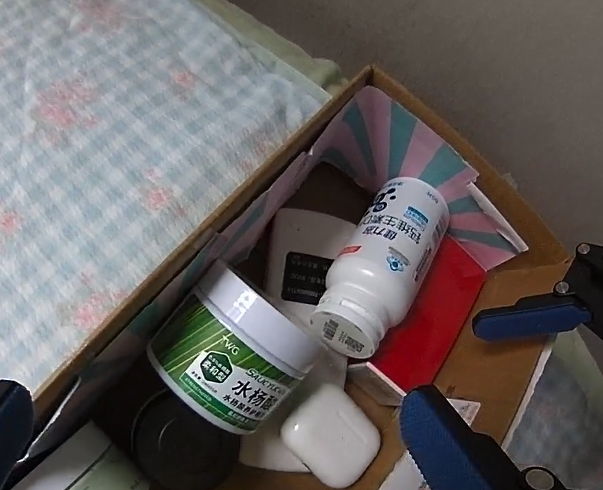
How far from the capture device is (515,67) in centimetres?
40.3

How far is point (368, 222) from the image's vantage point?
0.243 metres

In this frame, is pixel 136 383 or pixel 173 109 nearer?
pixel 136 383

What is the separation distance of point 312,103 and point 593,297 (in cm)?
23.2

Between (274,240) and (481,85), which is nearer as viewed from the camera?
(274,240)

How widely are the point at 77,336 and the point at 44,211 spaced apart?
0.082 metres

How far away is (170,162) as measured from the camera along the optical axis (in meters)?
0.273

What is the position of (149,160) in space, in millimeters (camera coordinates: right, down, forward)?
(-98, -56, 270)

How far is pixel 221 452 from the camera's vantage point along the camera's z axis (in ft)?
0.610

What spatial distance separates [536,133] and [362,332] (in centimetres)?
37.7

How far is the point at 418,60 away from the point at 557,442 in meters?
0.422

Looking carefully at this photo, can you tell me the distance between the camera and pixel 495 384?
20.8 cm

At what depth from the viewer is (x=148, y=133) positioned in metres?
0.277

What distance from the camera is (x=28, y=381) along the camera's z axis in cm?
20.4

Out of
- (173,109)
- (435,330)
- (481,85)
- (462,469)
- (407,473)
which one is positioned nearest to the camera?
(462,469)

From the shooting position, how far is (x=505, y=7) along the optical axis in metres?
0.361

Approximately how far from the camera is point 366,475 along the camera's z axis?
0.225 meters

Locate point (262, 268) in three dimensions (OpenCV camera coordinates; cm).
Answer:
(-2.3, 1.4, 26.3)

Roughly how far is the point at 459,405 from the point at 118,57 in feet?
1.080

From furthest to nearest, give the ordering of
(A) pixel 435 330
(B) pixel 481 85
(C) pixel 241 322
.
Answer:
(B) pixel 481 85 → (A) pixel 435 330 → (C) pixel 241 322

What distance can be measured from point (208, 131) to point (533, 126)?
36.7 cm

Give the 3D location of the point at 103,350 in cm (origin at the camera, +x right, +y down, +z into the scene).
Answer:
(-7.1, 3.9, 14.4)

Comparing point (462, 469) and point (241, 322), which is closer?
point (462, 469)
